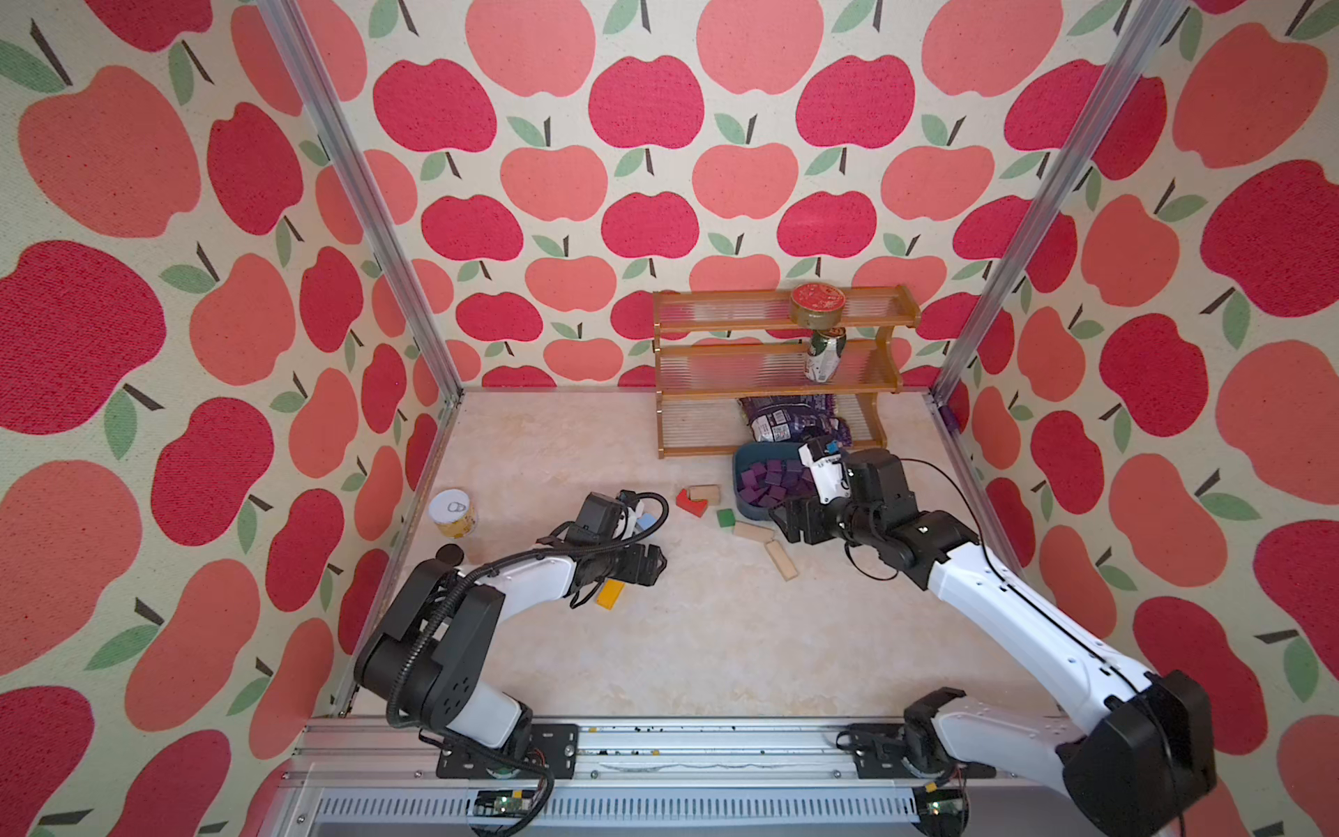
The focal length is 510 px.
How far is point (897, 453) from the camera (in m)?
1.124
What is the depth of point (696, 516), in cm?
101.6
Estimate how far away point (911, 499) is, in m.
0.620
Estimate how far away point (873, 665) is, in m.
0.837
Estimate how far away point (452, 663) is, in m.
0.450
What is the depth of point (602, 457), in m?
1.106
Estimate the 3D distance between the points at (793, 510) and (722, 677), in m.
0.314
